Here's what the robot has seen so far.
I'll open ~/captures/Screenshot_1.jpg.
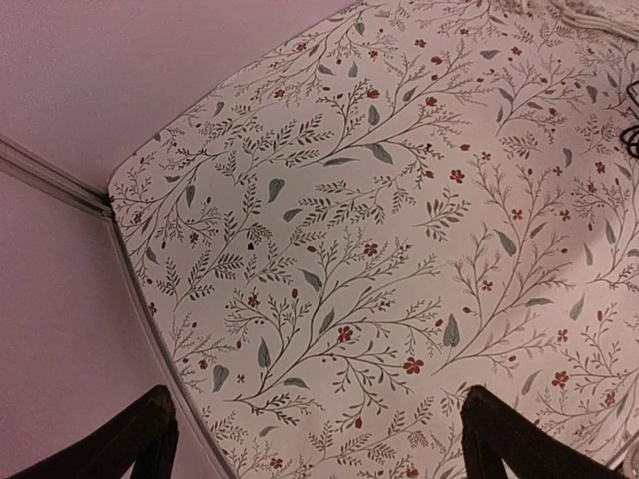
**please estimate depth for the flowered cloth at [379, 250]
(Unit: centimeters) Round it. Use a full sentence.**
The flowered cloth at [379, 250] lies at roughly 35 cm from the camera.

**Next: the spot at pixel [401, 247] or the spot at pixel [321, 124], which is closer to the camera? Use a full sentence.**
Measured from the camera, the closer of the spot at pixel [401, 247] and the spot at pixel [321, 124] is the spot at pixel [401, 247].

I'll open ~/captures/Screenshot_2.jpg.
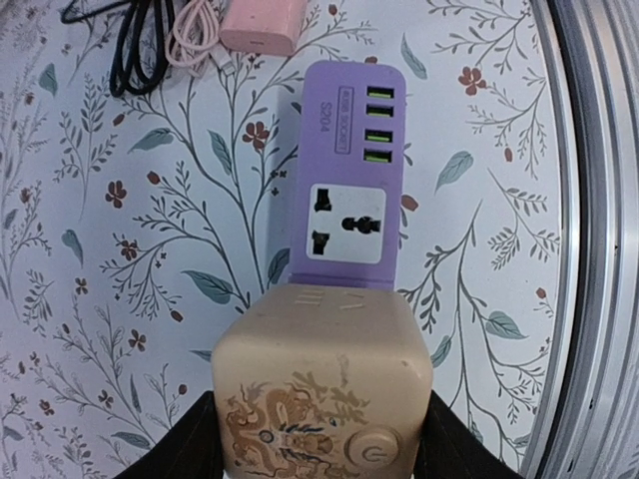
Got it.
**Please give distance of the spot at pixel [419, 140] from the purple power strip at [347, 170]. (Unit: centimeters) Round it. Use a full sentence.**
The vector from the spot at pixel [419, 140] to the purple power strip at [347, 170] has a length of 6 cm.

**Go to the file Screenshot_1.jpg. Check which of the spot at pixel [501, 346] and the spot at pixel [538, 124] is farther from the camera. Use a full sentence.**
Between the spot at pixel [501, 346] and the spot at pixel [538, 124], the one lying at greater depth is the spot at pixel [538, 124].

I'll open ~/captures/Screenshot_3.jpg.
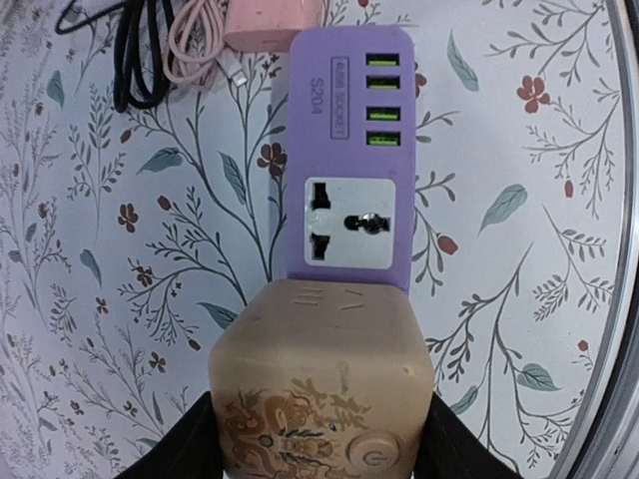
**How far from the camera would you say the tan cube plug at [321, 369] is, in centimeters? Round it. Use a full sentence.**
Along the camera's viewing axis, the tan cube plug at [321, 369] is 7 cm out.

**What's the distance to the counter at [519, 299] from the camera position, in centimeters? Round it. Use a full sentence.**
Looking through the camera, the counter at [519, 299] is about 15 cm away.

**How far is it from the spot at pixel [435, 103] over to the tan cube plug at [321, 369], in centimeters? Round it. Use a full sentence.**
The distance of the spot at pixel [435, 103] from the tan cube plug at [321, 369] is about 13 cm.

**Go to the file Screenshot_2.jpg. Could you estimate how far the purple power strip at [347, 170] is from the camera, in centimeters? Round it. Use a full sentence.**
From where the picture was taken, the purple power strip at [347, 170] is about 15 cm away.

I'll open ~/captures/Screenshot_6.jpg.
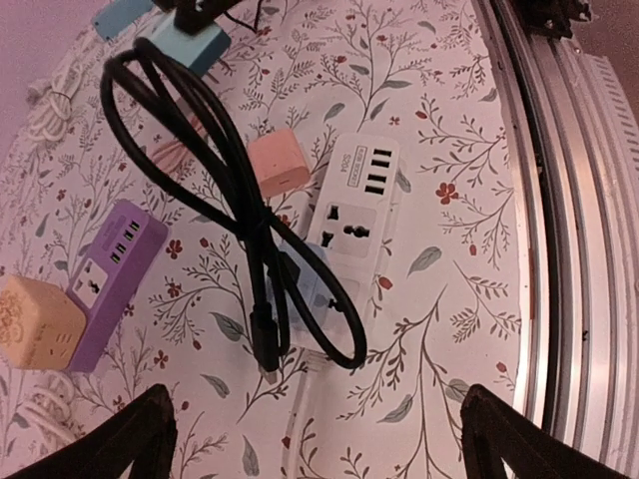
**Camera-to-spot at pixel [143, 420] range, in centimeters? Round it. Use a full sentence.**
Along the camera's viewing axis, the spot at pixel [143, 420] is 7 cm out.

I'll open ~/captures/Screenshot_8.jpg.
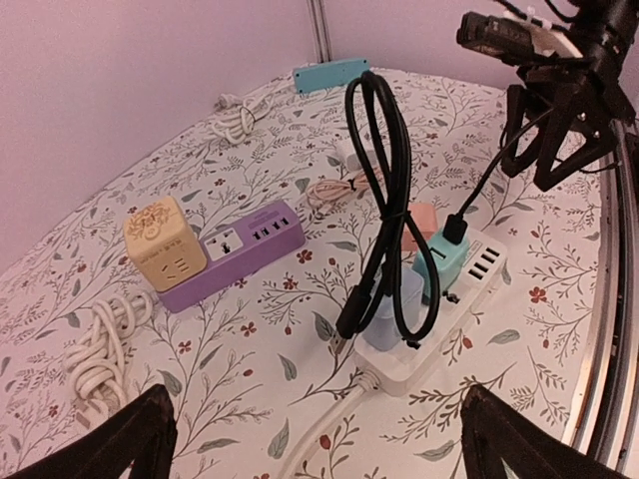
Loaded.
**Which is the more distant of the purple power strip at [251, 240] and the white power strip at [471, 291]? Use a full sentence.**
Between the purple power strip at [251, 240] and the white power strip at [471, 291], the more distant from the lens is the purple power strip.

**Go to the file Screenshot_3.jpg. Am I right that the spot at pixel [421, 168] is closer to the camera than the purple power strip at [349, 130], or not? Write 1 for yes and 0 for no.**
0

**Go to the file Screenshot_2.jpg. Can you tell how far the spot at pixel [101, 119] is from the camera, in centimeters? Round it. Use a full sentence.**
In camera coordinates, the spot at pixel [101, 119] has a depth of 18 cm.

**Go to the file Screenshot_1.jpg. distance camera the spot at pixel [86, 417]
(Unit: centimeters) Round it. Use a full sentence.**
Relative to the camera, the spot at pixel [86, 417] sits at a depth of 24 cm.

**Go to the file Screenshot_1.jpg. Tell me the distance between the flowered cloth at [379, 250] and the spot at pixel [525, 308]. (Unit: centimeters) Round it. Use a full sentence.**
The Euclidean distance from the flowered cloth at [379, 250] to the spot at pixel [525, 308] measures 17 cm.

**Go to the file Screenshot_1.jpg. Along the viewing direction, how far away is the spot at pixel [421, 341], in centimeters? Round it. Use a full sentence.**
The spot at pixel [421, 341] sits 31 cm from the camera.

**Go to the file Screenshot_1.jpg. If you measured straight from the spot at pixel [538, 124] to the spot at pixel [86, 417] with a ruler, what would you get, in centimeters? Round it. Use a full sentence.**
Measured in 3D, the distance from the spot at pixel [538, 124] to the spot at pixel [86, 417] is 60 cm.

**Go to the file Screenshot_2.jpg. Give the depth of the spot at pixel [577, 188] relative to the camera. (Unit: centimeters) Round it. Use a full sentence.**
The camera depth at the spot at pixel [577, 188] is 19 cm.

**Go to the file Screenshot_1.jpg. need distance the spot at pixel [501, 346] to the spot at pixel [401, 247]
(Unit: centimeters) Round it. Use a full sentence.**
Measured in 3D, the distance from the spot at pixel [501, 346] to the spot at pixel [401, 247] is 15 cm.

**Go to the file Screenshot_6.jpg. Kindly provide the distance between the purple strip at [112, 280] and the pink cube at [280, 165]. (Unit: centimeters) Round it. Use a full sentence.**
In the real scene, the purple strip at [112, 280] and the pink cube at [280, 165] are separated by 16 cm, point to point.

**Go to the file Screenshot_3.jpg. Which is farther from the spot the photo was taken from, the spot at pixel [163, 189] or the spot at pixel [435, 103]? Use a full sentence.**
Looking at the spot at pixel [163, 189] and the spot at pixel [435, 103], the one further back is the spot at pixel [163, 189].

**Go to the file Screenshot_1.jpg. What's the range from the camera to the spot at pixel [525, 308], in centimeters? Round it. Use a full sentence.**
The distance between the lens and the spot at pixel [525, 308] is 30 cm.

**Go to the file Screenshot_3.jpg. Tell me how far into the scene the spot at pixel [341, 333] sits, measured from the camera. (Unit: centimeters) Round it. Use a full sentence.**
The distance between the lens and the spot at pixel [341, 333] is 8 cm.

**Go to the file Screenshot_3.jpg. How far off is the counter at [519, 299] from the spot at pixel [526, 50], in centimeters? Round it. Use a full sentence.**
Measured in 3D, the distance from the spot at pixel [526, 50] to the counter at [519, 299] is 12 cm.

